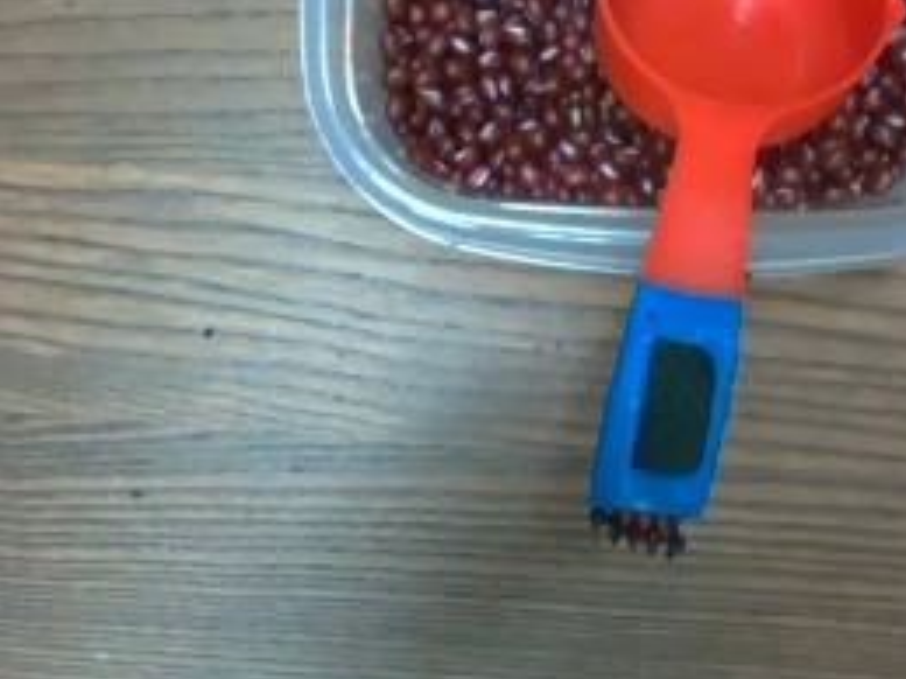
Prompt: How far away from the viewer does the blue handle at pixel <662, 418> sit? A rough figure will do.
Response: 22 centimeters

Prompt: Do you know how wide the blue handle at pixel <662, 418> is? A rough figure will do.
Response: 2 centimeters

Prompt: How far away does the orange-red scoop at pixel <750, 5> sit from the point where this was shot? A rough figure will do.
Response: 27 centimeters

